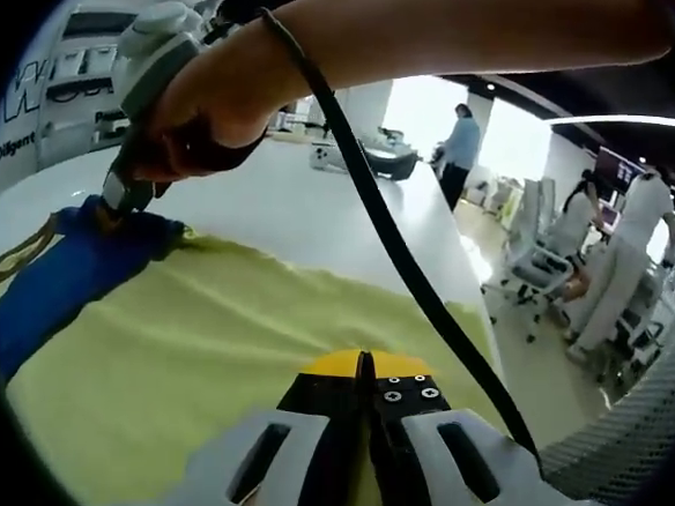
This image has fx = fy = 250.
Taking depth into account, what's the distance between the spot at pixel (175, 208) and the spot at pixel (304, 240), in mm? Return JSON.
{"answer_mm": 161}

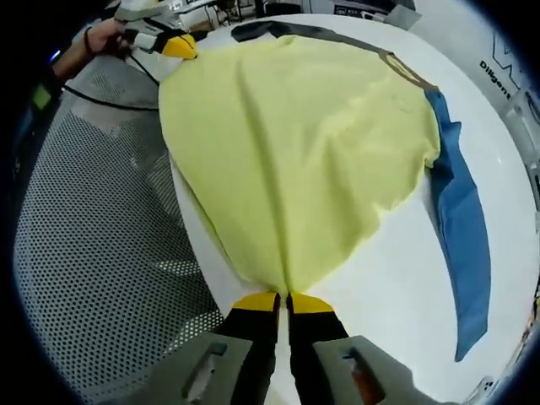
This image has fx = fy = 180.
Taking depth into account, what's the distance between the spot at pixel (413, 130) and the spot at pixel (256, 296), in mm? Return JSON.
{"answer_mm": 230}

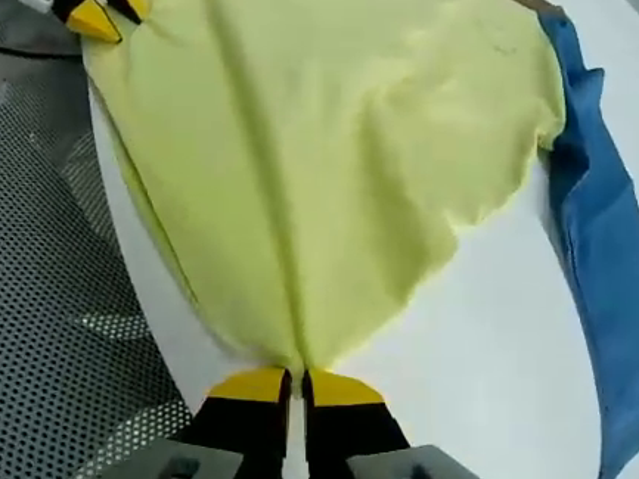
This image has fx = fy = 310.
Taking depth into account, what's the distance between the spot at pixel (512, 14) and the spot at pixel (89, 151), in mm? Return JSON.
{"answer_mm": 351}

